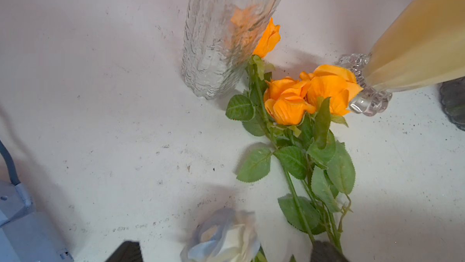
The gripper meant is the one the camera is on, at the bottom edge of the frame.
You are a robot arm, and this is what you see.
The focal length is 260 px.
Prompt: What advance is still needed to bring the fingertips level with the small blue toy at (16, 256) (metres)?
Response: 0.068 m.

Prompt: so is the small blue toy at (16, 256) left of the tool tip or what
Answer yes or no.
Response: Yes.

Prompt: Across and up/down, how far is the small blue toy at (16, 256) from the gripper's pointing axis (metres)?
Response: 0.159 m to the left; 0.096 m down.

